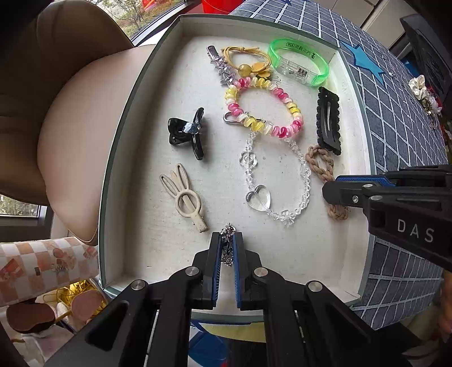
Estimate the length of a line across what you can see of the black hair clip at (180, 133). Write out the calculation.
Physical span ≈ 2.1 cm
Opposite edges: (169, 133), (199, 133)
Span in the image = 199 − 169 = 30 px
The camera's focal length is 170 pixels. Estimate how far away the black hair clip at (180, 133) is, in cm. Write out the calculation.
Distance from the camera = focal length × physical span / span in the image = 170 × 2.1 / 30 = 11.9 cm
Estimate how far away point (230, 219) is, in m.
0.132
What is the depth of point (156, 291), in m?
0.069
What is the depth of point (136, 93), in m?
0.110
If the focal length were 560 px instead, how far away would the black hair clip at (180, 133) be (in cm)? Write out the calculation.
Distance from the camera = focal length × physical span / span in the image = 560 × 2.1 / 30 = 39.2 cm
